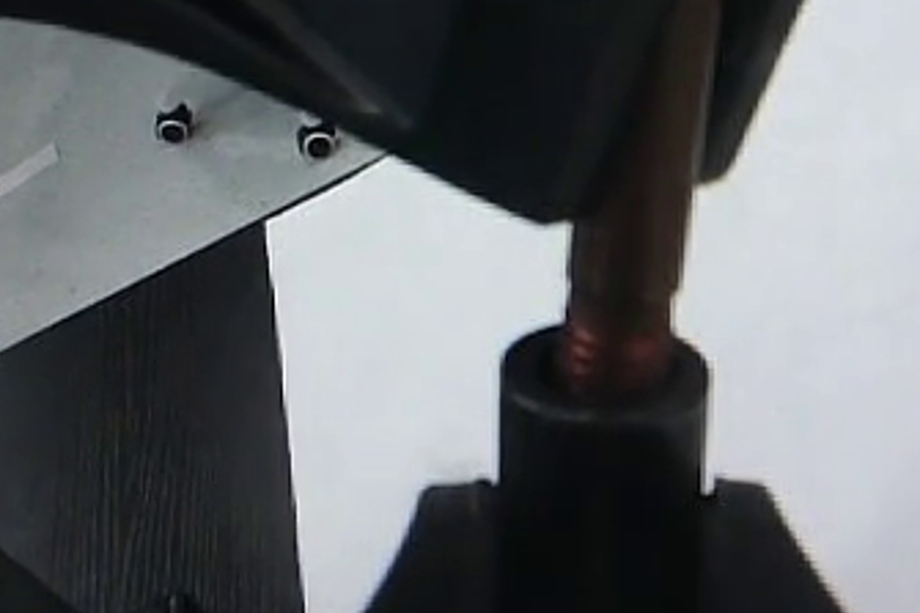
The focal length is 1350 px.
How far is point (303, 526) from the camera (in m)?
0.508
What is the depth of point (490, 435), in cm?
50.0
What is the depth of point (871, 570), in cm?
39.8
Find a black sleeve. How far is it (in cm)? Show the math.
Position in the image: (597, 529)
Edges: (498, 539), (698, 554)
Apparent size = √((698 − 498)² + (554 − 539)²) = 201 px
Actual size ≈ 1.6 cm
Depth = focal length × actual size / apparent size = 1350 × 1.6 / 201 = 10.7 cm
